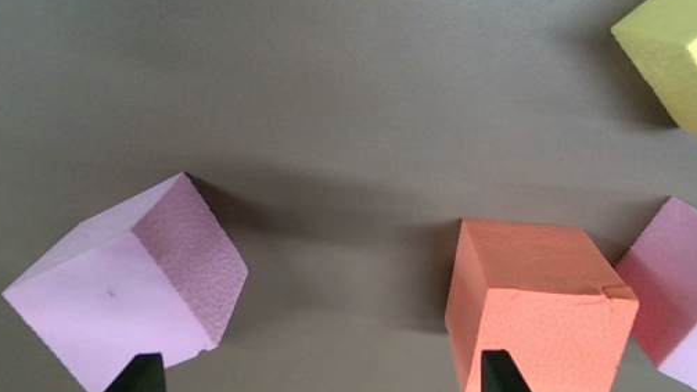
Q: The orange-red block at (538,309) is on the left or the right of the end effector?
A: right
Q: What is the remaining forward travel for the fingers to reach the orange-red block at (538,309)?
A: about 4.1 cm
